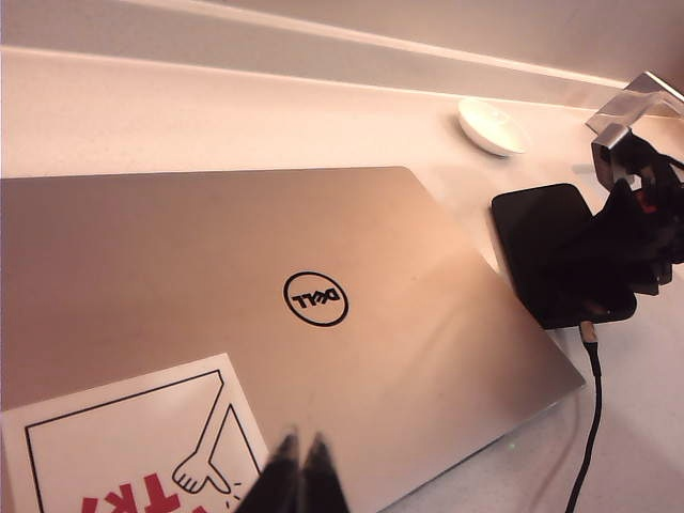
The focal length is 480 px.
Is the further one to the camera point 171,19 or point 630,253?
point 171,19

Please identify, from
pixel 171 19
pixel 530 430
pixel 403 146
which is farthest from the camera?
pixel 403 146

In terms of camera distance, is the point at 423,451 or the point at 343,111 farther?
the point at 343,111

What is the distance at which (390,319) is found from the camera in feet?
0.977

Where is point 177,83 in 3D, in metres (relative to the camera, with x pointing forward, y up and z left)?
(0.413, 0.147, 0.147)

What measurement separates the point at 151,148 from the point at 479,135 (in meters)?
0.362

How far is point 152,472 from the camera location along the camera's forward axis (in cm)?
19.0

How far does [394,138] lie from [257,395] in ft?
1.143

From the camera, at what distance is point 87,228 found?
0.832 feet

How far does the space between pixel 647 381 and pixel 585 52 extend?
579 mm

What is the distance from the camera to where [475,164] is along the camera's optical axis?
543mm

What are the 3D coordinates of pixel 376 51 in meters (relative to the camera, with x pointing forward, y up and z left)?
(0.535, 0.226, -0.028)

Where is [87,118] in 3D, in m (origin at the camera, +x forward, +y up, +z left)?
(0.340, 0.098, 0.184)

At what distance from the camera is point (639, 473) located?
32.4 cm

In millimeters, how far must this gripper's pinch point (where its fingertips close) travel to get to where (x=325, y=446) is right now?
140

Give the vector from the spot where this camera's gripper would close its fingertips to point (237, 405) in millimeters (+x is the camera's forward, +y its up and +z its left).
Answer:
(127, -29, 42)

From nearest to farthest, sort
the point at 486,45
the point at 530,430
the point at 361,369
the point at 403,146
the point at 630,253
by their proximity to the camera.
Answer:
the point at 361,369 → the point at 530,430 → the point at 630,253 → the point at 403,146 → the point at 486,45

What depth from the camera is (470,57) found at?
0.630 m

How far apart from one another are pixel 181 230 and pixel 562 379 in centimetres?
26.1

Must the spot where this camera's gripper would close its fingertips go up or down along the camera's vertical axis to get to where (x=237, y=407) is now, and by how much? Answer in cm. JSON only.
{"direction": "down", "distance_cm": 3.0}

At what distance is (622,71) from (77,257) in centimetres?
95.0

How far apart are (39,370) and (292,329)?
11.5cm

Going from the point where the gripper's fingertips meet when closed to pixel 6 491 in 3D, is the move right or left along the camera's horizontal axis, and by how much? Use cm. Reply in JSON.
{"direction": "left", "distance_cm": 11.0}

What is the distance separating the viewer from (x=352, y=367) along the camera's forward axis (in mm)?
262

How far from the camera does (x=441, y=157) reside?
52.0cm

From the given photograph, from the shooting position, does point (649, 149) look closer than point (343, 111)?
Yes

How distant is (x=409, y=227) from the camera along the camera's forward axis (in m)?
0.373
